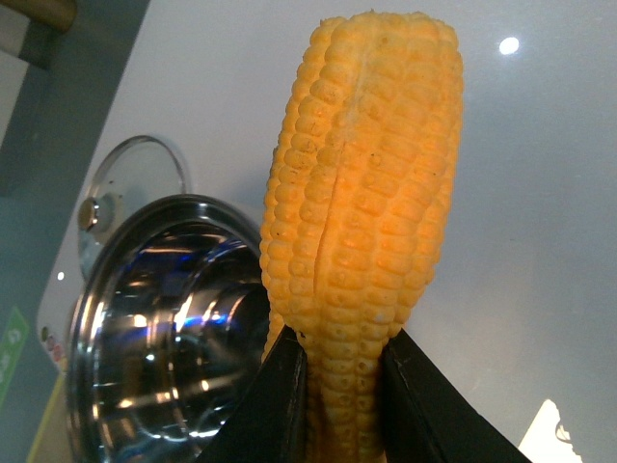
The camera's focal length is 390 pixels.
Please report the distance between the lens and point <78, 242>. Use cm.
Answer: 58.5
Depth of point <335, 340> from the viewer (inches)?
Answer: 3.1
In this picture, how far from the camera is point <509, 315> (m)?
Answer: 0.273
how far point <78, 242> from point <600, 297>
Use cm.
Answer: 64.0
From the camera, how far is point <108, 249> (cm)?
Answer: 31.8
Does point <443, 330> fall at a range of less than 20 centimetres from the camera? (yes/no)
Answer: no
